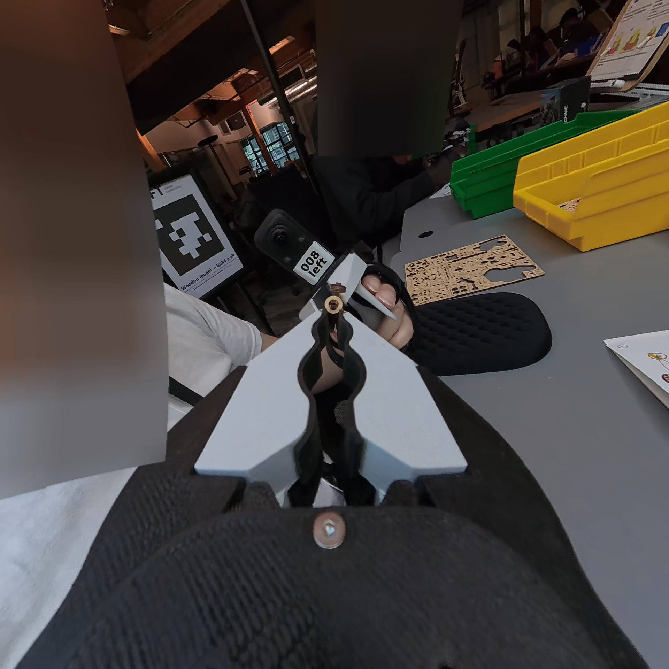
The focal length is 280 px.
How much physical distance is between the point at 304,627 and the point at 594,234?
1.642 ft

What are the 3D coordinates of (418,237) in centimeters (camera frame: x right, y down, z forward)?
(20.6, -23.9, 68.9)

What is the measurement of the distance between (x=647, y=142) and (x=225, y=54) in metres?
5.659

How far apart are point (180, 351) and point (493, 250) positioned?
49.8 centimetres

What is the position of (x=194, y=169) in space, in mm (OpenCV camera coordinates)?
(-353, -417, 707)

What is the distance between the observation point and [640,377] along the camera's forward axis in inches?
8.83

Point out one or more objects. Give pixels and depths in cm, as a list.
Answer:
- laser-cut wooden sheet (470, 271): 44.9 cm
- booklet (644, 365): 22.4 cm
- yellow bin (597, 188): 32.9 cm
- green bin (507, 174): 57.4 cm
- grey table (543, 452): 21.2 cm

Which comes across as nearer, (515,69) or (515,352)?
(515,352)

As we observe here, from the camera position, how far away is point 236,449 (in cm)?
6.8

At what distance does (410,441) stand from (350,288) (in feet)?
0.376

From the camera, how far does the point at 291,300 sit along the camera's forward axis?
2677 millimetres

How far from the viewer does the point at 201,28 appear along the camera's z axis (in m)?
3.912

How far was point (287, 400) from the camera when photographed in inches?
3.21

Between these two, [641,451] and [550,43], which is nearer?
[641,451]

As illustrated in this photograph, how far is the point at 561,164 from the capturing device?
477 mm

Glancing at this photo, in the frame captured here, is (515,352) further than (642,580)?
Yes

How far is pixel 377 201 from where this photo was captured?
2.874 feet

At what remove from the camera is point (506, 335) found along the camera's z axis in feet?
0.958
